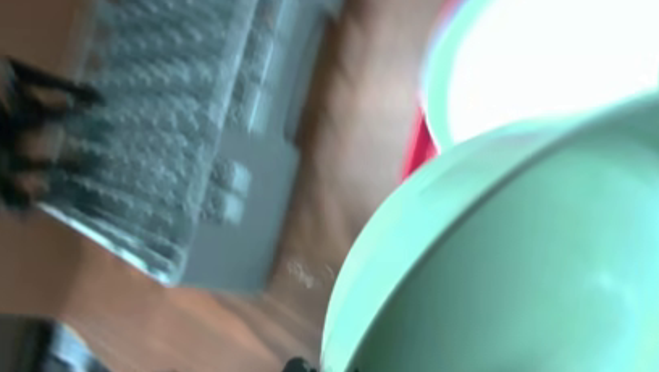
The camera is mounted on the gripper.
Pixel (616, 55) further away than pixel (315, 20)? -> No
How far do you reckon pixel (315, 20) is from pixel (658, 325)? -> Roughly 48.7 cm.
is pixel (289, 337) further away than 21 cm from cam -> Yes
Would pixel (435, 59) be farther from the viewpoint than pixel (658, 325)? -> Yes
How far away does pixel (251, 356) sit from the point where this was shot? -> About 55.5 cm from the camera.
From where this photo was taken, how far away is pixel (564, 254)? -> 14.0 cm.
